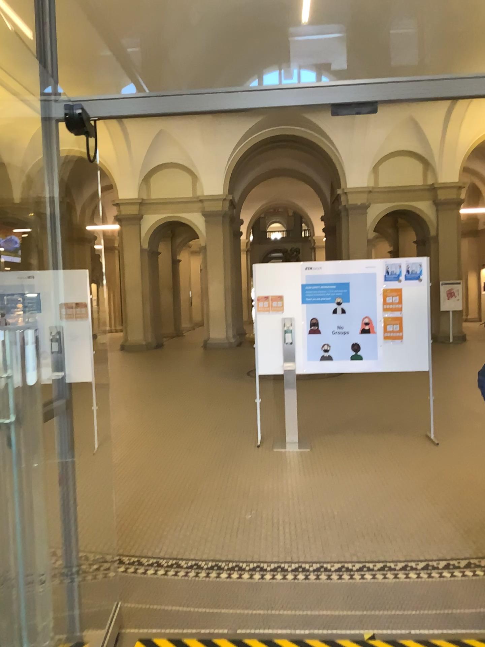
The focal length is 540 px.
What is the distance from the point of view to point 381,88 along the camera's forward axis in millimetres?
2371

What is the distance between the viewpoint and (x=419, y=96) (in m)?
2.36

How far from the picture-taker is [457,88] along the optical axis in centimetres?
233

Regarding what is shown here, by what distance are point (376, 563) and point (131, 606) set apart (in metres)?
1.35

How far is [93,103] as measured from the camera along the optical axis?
2.43 m

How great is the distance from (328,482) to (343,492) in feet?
0.86

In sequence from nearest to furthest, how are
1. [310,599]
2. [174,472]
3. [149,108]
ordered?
[149,108] → [310,599] → [174,472]

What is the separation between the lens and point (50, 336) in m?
1.50

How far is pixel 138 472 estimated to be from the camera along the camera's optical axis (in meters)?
4.79

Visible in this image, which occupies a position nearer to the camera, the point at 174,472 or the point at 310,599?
the point at 310,599

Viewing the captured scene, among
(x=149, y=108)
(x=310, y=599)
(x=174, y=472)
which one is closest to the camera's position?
(x=149, y=108)

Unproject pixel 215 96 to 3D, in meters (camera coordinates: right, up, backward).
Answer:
(-0.12, 0.97, -2.36)

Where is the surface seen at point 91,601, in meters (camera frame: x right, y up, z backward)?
(-0.77, -1.47, -2.77)

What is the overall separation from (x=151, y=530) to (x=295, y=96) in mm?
2843

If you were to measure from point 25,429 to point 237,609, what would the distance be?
178cm

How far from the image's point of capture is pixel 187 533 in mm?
3564

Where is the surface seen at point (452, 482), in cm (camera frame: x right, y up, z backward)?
(168, -132, -428)

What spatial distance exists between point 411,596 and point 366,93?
243 cm

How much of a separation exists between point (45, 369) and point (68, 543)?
2.81ft

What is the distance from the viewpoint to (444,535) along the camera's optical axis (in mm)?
3379

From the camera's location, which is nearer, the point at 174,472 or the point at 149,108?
the point at 149,108

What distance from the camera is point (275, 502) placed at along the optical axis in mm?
4043
